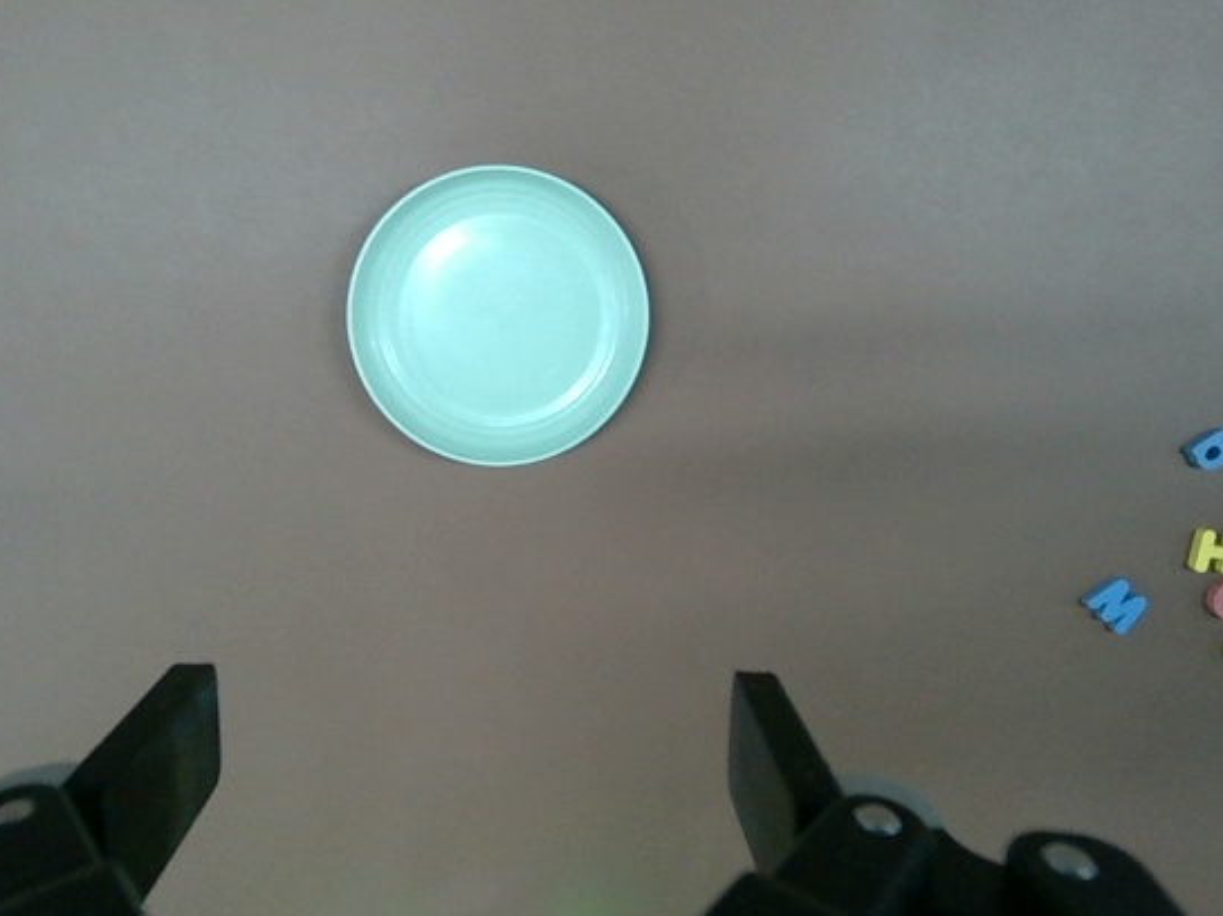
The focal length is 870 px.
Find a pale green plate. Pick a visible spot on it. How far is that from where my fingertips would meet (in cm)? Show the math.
Where the fingertips would meet: at (477, 715), depth ~ 16.4 cm
Pale green plate: at (497, 310), depth ~ 59.4 cm
Ahead = object depth - fingertip depth = 59.4 - 16.4 = 43.0 cm
Right of the fingertips ~ -1.4 cm
Down from the fingertips ~ -11.4 cm
Distance = sqrt(ahead**2 + right**2 + down**2) = sqrt(43.0**2 + (-1.4)**2 + (-11.4)**2) = 44.5 cm
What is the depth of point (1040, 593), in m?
0.636
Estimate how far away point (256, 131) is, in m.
0.578
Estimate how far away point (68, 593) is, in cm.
63.1
